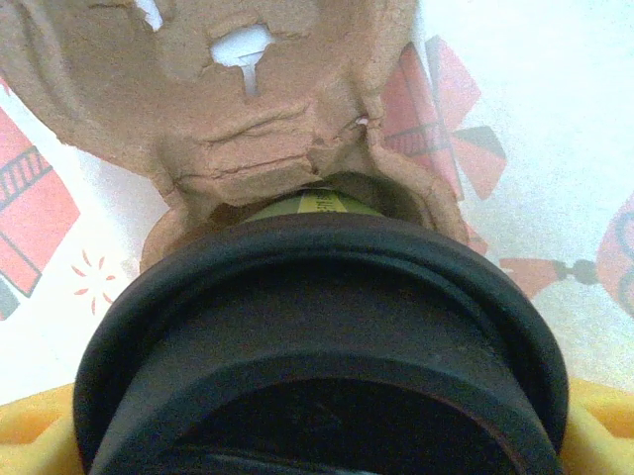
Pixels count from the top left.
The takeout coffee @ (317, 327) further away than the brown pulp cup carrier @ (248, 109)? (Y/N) N.
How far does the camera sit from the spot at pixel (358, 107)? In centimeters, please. 12.2cm.
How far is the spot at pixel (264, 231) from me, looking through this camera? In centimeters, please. 6.1cm.
